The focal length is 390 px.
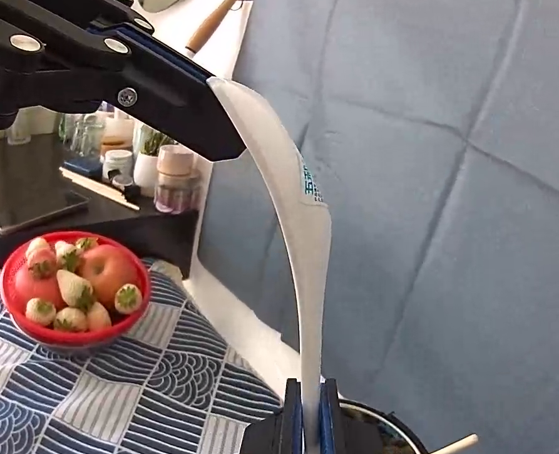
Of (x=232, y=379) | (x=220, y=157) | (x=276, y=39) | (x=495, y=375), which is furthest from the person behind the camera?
(x=276, y=39)

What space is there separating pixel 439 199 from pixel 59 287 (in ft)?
1.22

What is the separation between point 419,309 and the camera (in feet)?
1.08

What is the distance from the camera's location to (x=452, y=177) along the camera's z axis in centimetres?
30.2

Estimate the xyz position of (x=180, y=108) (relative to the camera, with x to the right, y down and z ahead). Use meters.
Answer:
(-0.026, -0.032, 0.096)

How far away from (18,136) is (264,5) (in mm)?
761

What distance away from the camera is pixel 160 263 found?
1.976ft

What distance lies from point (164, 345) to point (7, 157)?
0.67 metres

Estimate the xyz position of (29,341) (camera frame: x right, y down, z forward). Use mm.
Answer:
(-293, 118, 365)

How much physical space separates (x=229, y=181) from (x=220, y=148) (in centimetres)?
45.5

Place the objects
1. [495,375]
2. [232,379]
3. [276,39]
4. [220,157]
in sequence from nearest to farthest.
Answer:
1. [220,157]
2. [495,375]
3. [232,379]
4. [276,39]

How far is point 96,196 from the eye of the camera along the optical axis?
609 mm

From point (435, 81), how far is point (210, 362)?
0.37 meters

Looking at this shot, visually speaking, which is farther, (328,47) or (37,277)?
(328,47)

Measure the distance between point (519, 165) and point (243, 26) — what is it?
1.449ft

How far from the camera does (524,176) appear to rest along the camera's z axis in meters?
0.25

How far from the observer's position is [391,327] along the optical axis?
0.35 metres

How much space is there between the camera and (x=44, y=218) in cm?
49.1

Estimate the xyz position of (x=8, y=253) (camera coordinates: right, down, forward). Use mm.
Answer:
(-383, 18, 447)

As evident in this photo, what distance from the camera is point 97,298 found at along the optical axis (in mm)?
372

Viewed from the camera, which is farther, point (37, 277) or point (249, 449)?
point (37, 277)

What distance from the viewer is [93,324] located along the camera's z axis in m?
0.35

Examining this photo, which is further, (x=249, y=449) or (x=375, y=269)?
(x=375, y=269)
